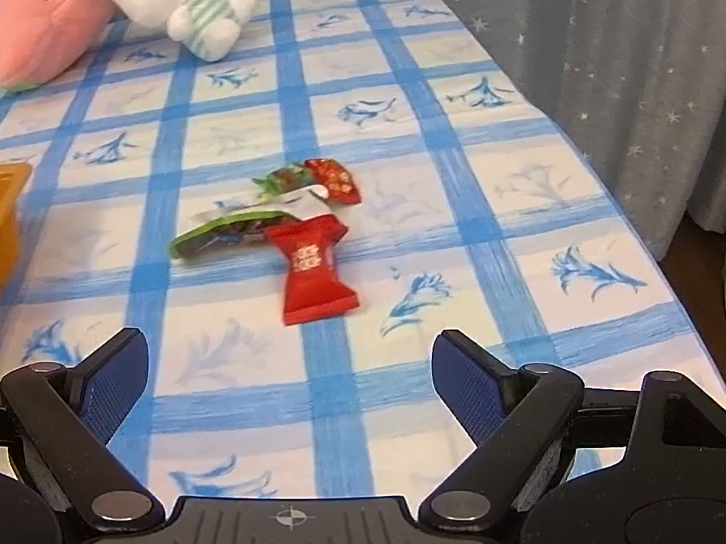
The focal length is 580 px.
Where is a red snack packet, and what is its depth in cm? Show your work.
Pixel: (315, 295)
Opposite edges: (303, 220), (324, 317)
Apparent span = sqrt((324 - 303)**2 + (317 - 220)**2) = 99 px
Real span ~ 6.3 cm
Depth = focal length * real span / apparent span = 580 * 6.3 / 99 = 36.9 cm
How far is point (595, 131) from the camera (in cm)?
113.4
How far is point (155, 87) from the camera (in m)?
0.621
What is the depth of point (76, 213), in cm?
46.5
